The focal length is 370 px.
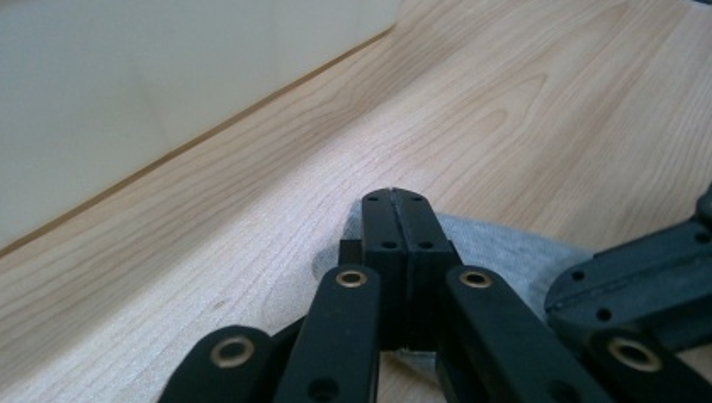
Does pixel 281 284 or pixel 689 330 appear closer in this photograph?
pixel 689 330

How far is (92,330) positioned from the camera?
0.361 feet

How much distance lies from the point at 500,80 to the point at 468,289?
0.566ft

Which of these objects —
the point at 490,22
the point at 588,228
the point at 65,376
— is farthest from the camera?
the point at 490,22

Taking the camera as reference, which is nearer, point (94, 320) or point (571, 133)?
point (94, 320)

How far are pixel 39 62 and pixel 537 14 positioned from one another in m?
0.284

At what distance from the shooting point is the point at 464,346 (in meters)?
0.062

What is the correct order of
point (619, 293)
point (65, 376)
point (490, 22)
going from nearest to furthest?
point (619, 293) → point (65, 376) → point (490, 22)

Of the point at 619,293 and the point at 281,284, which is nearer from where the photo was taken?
the point at 619,293

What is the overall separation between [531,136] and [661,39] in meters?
0.165

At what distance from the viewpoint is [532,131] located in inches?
7.16

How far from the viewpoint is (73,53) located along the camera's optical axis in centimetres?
10.0

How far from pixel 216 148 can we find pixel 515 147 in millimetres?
136

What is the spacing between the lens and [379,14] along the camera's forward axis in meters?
0.204

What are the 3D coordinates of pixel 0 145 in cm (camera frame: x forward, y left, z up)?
(9.9, 9.6, 1.5)

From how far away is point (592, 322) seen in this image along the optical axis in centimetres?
7.8

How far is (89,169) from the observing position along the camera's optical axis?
0.124 metres

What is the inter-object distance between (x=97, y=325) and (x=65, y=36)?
0.082 meters

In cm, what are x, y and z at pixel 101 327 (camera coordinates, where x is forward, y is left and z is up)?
(11.1, 7.7, -3.8)

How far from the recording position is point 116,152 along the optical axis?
0.128m

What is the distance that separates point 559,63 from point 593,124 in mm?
54

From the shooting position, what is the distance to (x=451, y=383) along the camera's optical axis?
0.219 ft

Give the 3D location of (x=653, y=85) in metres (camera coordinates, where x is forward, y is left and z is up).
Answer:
(0.217, -0.176, 0.068)
